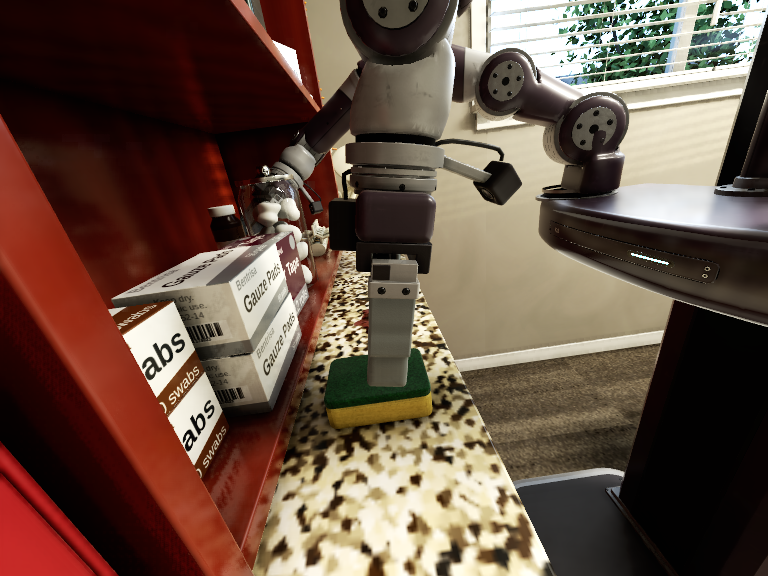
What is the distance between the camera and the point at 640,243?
0.321 meters

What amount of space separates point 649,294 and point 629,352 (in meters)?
0.346

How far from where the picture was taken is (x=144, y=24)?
27.2cm

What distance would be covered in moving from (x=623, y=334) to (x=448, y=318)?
1047mm

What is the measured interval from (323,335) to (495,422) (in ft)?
4.008

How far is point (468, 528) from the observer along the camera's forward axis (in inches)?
6.93

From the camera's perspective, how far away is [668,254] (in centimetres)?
29.4

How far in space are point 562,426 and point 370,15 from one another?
5.115 feet

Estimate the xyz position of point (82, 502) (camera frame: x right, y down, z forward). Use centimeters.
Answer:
(-11.0, 7.9, 10.5)

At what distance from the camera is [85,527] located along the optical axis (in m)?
0.110

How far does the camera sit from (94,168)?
440 mm

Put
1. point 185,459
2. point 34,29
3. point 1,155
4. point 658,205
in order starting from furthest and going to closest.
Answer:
point 658,205 > point 34,29 > point 185,459 > point 1,155

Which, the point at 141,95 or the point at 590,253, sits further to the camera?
the point at 141,95

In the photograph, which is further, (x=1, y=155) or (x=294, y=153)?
(x=294, y=153)

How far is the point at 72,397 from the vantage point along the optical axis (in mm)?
88

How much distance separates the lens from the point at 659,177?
1330 millimetres

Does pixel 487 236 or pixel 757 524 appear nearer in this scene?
pixel 757 524

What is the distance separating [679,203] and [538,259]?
1.152 meters

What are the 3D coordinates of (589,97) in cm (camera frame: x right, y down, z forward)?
(32.3, -29.9, 44.9)

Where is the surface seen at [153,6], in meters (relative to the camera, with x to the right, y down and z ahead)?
(-0.201, -0.245, 0.249)

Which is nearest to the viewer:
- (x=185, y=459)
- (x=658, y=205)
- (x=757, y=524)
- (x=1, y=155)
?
(x=1, y=155)

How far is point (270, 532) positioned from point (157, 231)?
1.897 feet

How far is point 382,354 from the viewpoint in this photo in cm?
19.4
